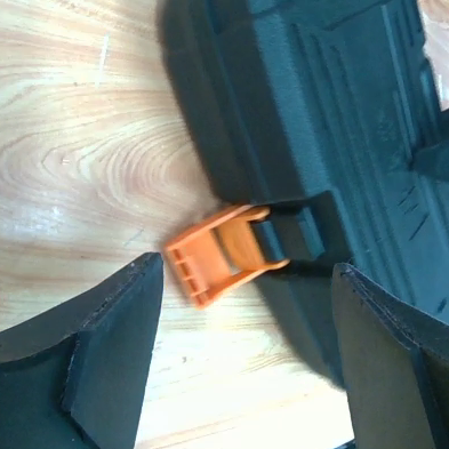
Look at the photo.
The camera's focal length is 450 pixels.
1. The gripper tips — how far from the orange latch?
about 7.0cm
